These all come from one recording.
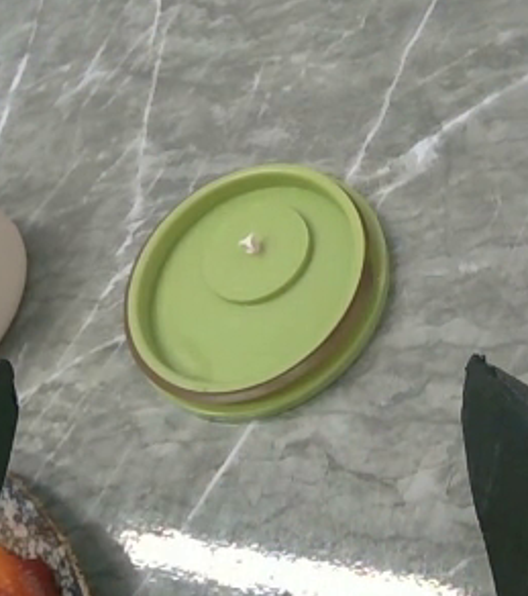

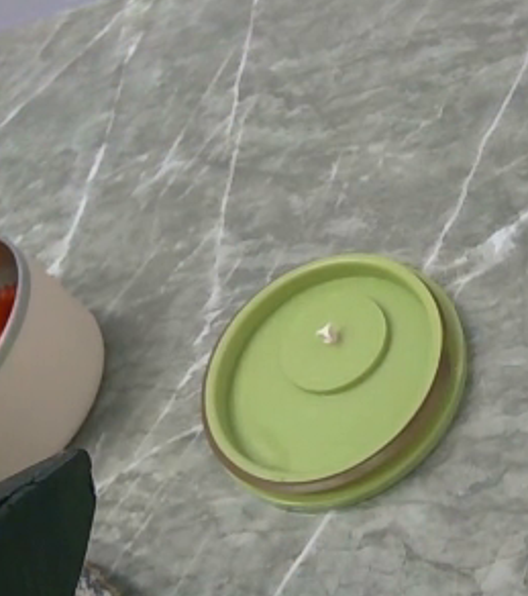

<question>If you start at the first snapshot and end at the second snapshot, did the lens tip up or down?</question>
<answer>up</answer>
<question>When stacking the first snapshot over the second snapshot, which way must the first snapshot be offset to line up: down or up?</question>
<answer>down</answer>
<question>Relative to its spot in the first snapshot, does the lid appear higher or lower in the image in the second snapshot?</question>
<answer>lower</answer>
